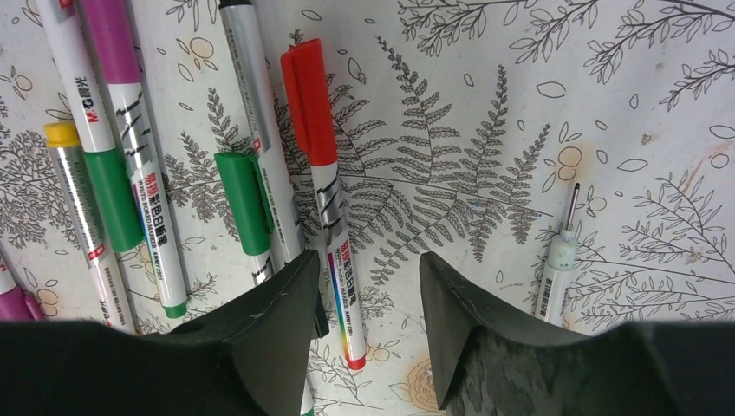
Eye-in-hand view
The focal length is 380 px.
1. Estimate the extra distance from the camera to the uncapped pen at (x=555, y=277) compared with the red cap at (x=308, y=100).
Approximately 2.7 cm.
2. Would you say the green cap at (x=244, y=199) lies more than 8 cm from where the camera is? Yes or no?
Yes.
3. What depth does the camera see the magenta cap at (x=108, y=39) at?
Approximately 12.0 cm.
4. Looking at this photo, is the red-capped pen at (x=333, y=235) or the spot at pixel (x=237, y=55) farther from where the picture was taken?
The red-capped pen at (x=333, y=235).
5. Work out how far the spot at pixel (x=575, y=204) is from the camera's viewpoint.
Approximately 14.7 cm.
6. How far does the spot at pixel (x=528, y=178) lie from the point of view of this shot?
Approximately 14.5 cm.
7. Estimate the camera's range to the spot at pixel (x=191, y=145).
Approximately 14.4 cm.
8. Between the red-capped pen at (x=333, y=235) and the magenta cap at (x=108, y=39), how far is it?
Approximately 9.9 cm.
